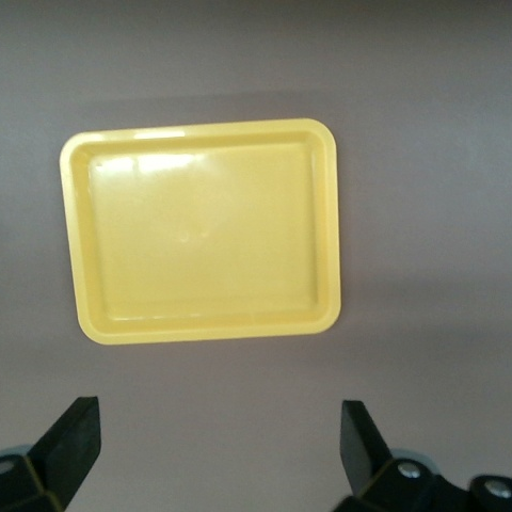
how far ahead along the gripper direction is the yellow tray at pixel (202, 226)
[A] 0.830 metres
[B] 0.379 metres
B
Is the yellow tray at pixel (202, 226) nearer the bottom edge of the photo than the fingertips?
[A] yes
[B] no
B
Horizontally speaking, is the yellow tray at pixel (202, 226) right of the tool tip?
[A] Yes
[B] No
B
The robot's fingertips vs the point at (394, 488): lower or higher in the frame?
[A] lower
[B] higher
B
